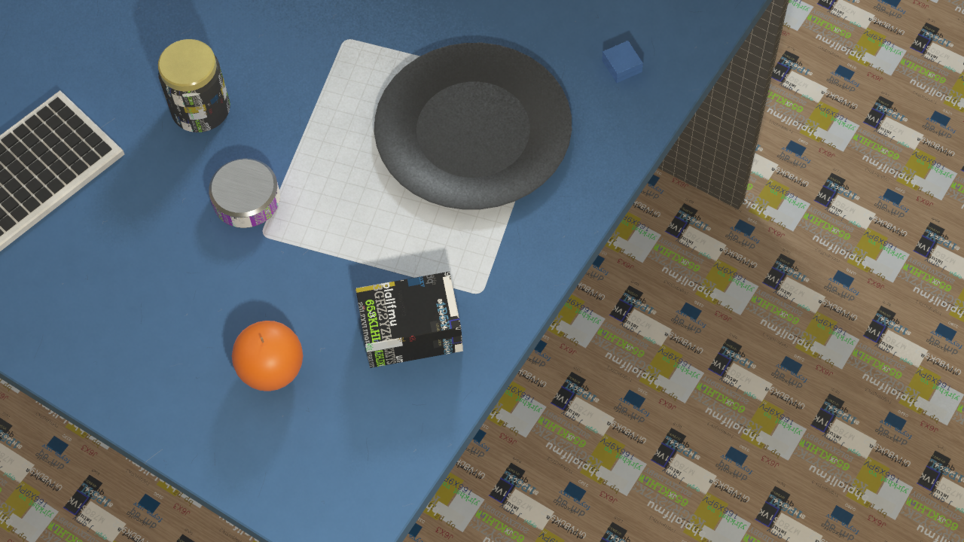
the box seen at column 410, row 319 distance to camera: 6.5 ft.
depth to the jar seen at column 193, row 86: 6.8 ft.
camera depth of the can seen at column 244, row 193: 6.9 ft.
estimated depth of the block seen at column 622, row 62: 7.2 ft.
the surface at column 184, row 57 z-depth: 6.9 ft.
